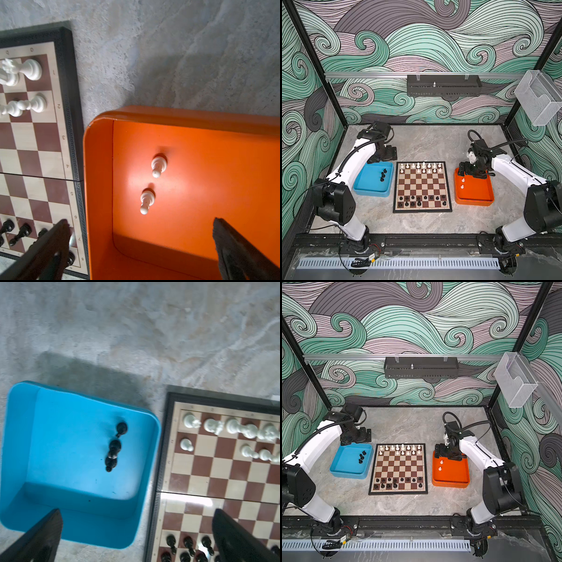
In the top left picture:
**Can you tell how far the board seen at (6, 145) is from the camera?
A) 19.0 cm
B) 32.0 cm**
A

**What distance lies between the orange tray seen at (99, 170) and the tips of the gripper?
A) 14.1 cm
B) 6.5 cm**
B

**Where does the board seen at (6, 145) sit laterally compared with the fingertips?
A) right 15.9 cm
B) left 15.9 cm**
B

